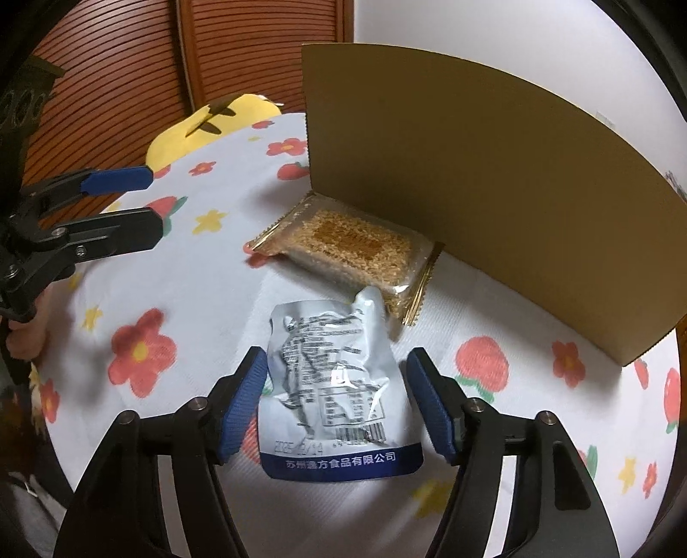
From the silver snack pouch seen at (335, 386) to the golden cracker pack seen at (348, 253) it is 0.071 m.
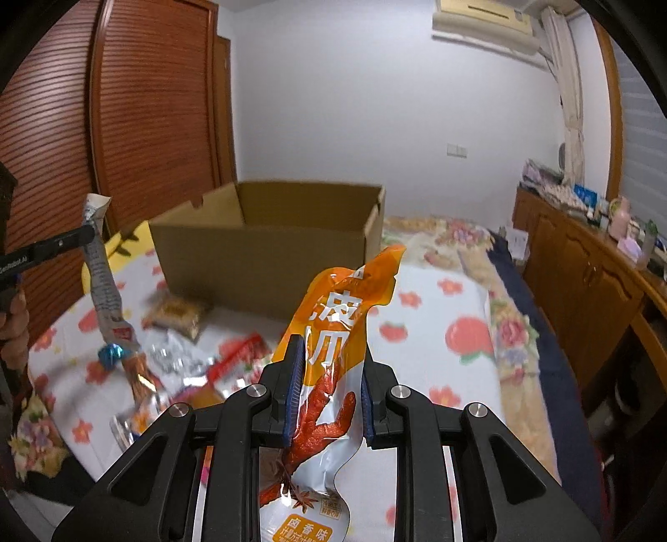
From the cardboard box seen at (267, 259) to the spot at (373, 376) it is 0.200 m.
